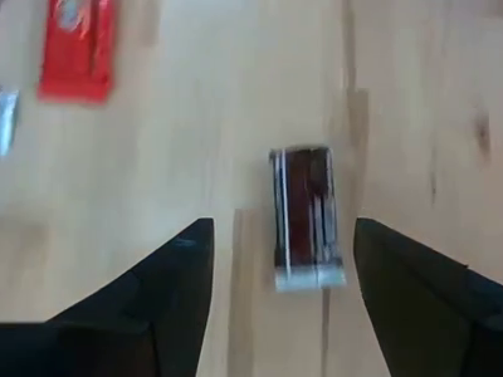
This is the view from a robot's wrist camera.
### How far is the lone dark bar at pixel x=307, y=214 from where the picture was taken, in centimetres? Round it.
20 centimetres.

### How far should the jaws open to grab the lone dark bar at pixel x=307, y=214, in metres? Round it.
0.03 metres.

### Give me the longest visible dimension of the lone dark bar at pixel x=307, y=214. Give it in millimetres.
67 millimetres.

